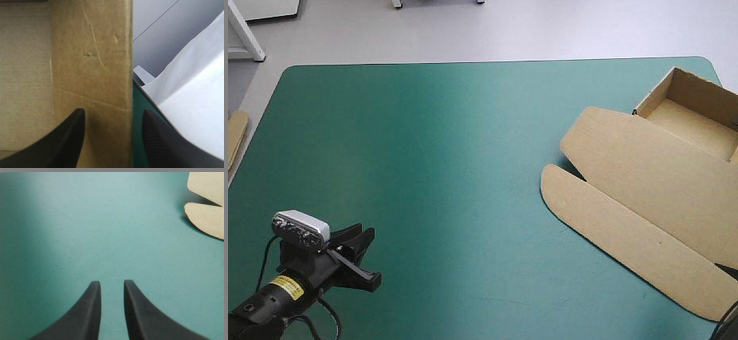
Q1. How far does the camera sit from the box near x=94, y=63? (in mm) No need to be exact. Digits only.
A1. 122

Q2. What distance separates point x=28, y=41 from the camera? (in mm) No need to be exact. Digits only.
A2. 208

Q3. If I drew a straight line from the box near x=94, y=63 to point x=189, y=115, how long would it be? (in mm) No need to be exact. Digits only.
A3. 230

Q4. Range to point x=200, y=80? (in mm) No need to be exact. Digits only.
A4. 278

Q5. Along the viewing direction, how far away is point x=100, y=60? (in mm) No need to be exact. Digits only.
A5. 116

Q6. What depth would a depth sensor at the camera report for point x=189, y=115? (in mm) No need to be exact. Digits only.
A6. 288

